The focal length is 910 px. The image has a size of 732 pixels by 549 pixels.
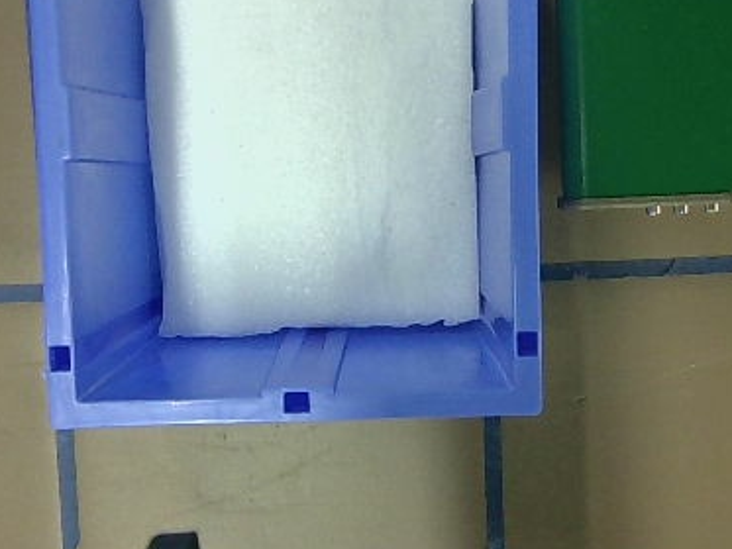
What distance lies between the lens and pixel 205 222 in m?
0.47

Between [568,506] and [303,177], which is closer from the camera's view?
[303,177]

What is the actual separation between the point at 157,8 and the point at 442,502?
31.3cm

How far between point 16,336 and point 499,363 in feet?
0.91

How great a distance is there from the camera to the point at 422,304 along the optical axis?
0.48m

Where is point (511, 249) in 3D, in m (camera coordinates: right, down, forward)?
(0.061, -0.010, 0.378)

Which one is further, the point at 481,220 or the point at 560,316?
the point at 560,316

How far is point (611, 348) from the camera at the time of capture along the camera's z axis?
0.52 metres

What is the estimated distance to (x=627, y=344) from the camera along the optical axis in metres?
0.52

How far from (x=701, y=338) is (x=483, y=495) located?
0.503 ft

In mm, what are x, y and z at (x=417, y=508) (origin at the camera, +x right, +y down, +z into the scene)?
(29, 134, 528)

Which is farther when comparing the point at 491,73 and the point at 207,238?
the point at 207,238

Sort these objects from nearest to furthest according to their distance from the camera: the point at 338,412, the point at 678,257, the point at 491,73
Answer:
the point at 338,412
the point at 491,73
the point at 678,257

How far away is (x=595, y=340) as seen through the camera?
1.690ft

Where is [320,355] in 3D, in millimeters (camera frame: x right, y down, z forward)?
(-22, 39, 441)

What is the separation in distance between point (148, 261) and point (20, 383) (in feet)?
0.38

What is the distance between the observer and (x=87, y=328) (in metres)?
0.39

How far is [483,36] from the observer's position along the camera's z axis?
43.1cm

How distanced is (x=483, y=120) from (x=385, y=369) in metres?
0.13

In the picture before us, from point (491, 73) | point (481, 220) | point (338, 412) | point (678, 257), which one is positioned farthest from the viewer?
point (678, 257)

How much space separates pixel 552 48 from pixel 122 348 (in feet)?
0.87

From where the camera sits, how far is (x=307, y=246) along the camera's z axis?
0.48 metres

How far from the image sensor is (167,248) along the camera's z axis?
47.5cm
